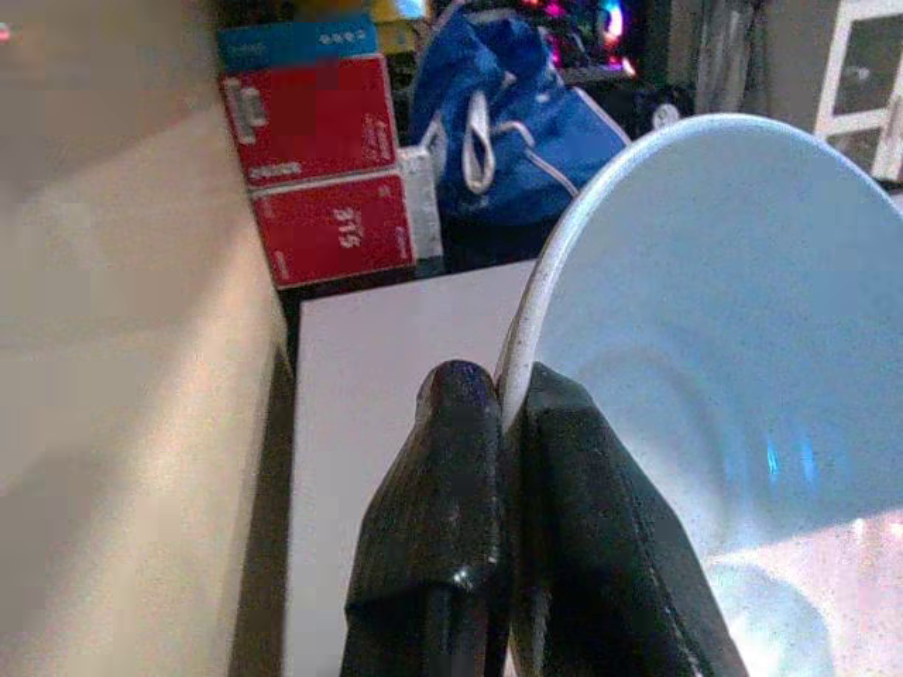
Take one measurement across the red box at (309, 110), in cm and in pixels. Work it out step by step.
Real span ≈ 9.8 cm
Endpoints: (302, 66), (320, 176)
Apparent span = √((320 − 302)² + (176 − 66)²) = 111 px
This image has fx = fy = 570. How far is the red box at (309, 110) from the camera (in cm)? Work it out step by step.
Distance from the camera = focal length × real span / apparent span = 570 × 9.8 / 111 = 50.3 cm
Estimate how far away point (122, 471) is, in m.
0.199
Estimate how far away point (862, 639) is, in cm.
13.9
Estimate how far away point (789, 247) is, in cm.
14.0
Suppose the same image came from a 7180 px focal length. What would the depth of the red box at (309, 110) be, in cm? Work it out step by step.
Distance from the camera = focal length × real span / apparent span = 7180 × 9.8 / 111 = 633.9 cm
